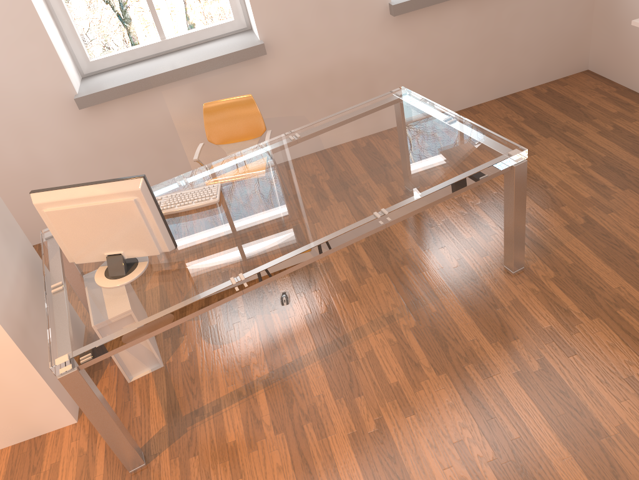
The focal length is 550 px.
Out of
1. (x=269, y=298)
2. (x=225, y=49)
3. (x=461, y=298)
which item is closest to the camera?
(x=461, y=298)

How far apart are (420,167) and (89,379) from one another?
173cm

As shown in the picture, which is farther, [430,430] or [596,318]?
[596,318]

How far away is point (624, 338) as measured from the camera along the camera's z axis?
8.37 feet

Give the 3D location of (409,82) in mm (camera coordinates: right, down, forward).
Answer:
(713, -1245, 4373)

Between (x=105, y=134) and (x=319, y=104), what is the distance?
1.60m

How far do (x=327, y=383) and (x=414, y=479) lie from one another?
25.0 inches

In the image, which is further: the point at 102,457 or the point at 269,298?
the point at 269,298

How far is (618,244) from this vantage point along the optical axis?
3034 millimetres

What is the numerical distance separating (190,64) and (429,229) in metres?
1.96

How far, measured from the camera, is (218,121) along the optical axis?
367cm

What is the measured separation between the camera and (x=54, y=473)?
2.60 m

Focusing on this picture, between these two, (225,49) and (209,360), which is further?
(225,49)

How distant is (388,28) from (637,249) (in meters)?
2.30

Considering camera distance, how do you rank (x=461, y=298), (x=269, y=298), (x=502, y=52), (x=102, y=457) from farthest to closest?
1. (x=502, y=52)
2. (x=269, y=298)
3. (x=461, y=298)
4. (x=102, y=457)

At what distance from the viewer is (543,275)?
296cm

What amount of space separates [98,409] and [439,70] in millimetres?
3474

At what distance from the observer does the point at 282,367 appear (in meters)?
2.82

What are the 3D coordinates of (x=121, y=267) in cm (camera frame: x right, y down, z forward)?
(-86, 12, 242)

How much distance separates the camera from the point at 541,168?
3739mm

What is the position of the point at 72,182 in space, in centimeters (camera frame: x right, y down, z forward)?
(-183, -43, 410)

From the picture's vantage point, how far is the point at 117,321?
7.21ft

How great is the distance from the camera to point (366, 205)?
2.49m
